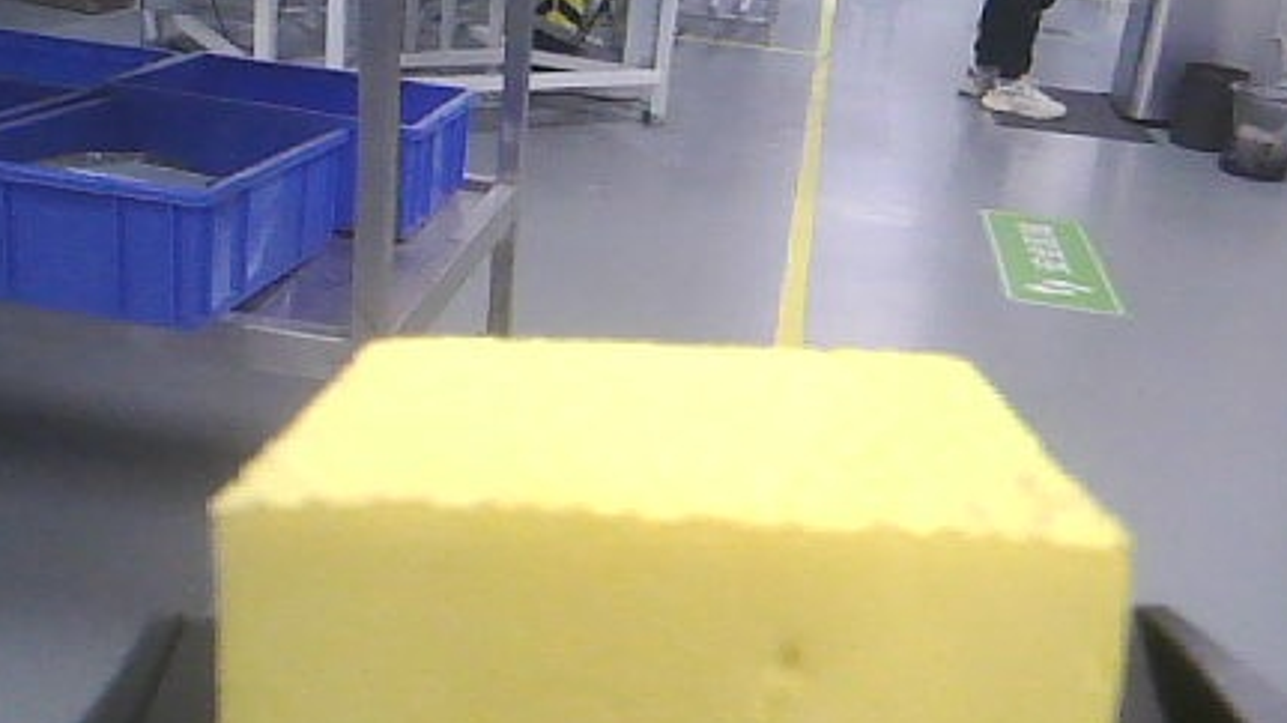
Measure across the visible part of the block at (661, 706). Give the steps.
Physical size ≈ 4.7 cm
Endpoints: (219, 706), (1118, 706)
Apparent size = 1118 - 219 = 899 px
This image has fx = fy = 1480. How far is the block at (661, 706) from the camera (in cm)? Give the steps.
Distance from the camera = focal length × physical size / apparent size = 1480 × 4.7 / 899 = 7.7 cm
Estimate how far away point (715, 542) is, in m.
0.073
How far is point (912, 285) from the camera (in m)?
3.264
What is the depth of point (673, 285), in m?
3.123
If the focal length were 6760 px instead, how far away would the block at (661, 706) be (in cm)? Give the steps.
Distance from the camera = focal length × physical size / apparent size = 6760 × 4.7 / 899 = 35.3 cm
